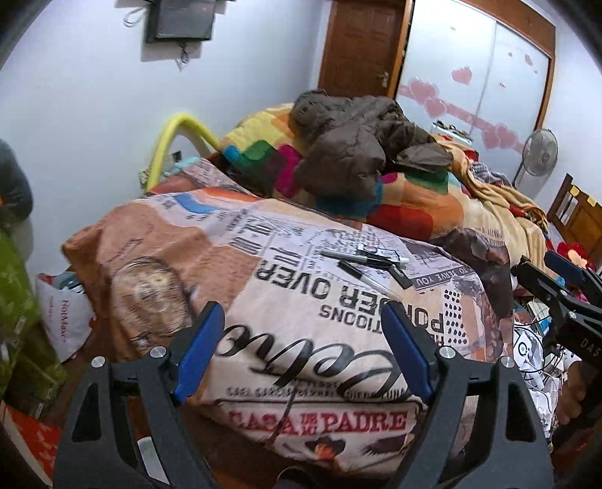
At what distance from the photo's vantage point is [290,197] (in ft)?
2.151

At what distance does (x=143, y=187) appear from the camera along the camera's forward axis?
102.7 cm

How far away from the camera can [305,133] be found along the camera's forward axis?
0.681m

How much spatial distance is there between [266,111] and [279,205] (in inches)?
19.70

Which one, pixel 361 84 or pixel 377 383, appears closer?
pixel 377 383

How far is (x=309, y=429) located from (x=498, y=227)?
27.06 inches

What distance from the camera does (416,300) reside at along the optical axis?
1.178ft

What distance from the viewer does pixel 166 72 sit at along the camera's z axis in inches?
31.58

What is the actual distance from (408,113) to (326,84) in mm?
1201

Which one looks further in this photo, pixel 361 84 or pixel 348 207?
pixel 361 84

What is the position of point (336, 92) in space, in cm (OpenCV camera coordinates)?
(42.8, -183.7, 237.0)

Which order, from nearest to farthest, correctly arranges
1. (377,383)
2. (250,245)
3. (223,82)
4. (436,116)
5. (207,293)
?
(377,383) → (207,293) → (250,245) → (223,82) → (436,116)

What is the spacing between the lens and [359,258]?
1.344ft

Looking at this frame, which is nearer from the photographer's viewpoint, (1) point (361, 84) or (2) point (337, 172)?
(2) point (337, 172)

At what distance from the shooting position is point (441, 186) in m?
0.559

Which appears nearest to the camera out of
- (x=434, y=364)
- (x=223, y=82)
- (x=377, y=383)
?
(x=434, y=364)

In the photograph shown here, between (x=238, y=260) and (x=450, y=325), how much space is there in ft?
1.252

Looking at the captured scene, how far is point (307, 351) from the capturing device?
0.281m

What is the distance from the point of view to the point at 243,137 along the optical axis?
732mm

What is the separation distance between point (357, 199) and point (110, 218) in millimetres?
524

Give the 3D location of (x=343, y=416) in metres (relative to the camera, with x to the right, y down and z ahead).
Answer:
(0.059, 0.238, 0.255)

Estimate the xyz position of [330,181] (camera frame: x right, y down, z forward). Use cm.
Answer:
(6.4, -13.6, 49.2)

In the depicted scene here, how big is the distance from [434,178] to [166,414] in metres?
0.695
